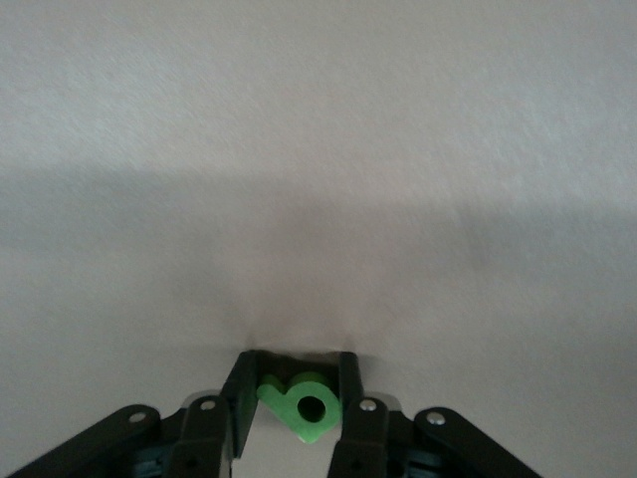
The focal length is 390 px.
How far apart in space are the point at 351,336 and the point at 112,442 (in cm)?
8.6

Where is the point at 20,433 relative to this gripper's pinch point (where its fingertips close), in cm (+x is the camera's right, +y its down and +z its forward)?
(-12.0, 2.0, 0.1)

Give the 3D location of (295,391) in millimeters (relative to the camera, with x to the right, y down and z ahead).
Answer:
(-10, 56, 146)

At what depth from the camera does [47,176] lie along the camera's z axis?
14.7cm

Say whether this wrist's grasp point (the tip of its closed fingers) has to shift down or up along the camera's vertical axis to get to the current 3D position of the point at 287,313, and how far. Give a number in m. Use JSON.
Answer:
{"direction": "up", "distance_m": 0.035}

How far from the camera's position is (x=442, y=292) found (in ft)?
0.487

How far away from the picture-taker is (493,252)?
0.476 ft

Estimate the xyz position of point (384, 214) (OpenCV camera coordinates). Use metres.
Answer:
(0.024, -0.011, 0.144)

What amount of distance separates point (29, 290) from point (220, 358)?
0.269 ft

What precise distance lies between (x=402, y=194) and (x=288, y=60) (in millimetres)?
63

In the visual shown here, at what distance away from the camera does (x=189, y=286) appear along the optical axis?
0.498ft

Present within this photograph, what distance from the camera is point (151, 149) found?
0.143 meters

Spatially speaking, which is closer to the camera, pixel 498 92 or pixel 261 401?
pixel 498 92

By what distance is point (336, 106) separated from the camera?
0.138m

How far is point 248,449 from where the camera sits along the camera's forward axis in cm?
16.3

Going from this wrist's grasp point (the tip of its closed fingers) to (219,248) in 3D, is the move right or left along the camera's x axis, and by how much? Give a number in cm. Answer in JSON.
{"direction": "left", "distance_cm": 2.9}

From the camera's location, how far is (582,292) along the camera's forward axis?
146 millimetres

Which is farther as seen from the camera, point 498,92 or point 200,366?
point 200,366

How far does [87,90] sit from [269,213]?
8.1 centimetres

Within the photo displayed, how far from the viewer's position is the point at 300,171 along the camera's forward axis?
143 millimetres

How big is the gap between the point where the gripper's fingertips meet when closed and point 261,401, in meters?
0.016

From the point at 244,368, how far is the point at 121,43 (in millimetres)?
127

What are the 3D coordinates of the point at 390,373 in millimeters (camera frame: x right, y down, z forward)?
(28, 52, 155)

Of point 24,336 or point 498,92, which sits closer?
point 498,92

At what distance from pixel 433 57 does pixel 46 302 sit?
0.177 m
